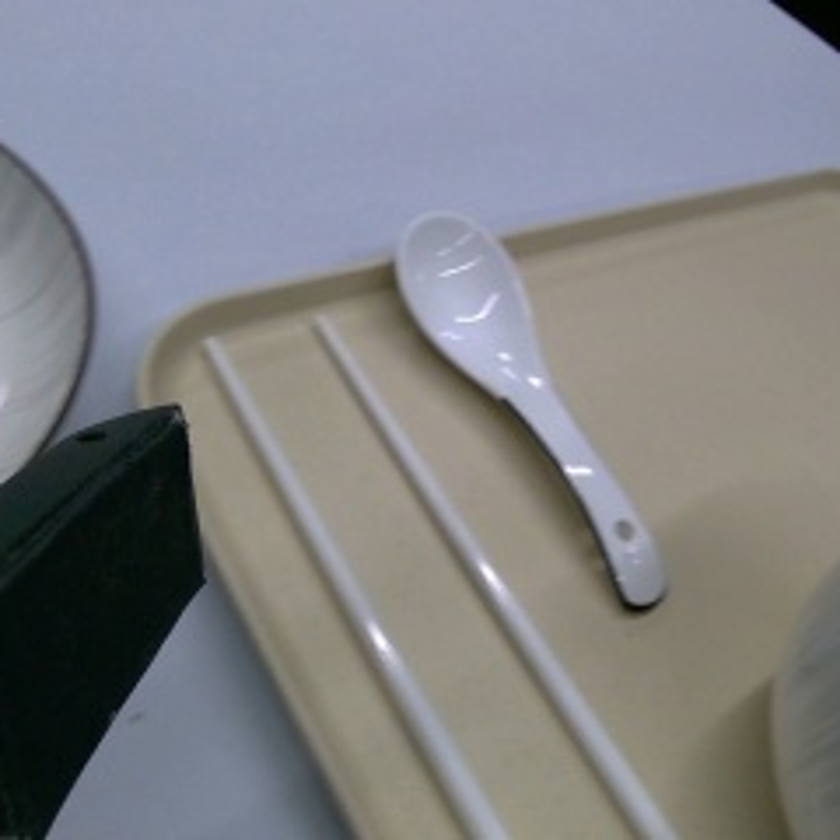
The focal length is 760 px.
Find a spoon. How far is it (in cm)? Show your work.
Location: (463, 299)
Edge pixels: (423, 219), (646, 608)
Size in the image = √((646 − 423)² + (608 − 219)²) = 448 px
True size ≈ 13.5 cm
Distance = focal length × true size ÷ size in the image = 760 × 13.5 ÷ 448 = 22.9 cm
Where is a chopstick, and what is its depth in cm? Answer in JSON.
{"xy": [428, 729], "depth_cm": 16.6}
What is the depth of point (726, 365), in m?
0.281
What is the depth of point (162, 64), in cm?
29.5
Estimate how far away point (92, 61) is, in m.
0.284
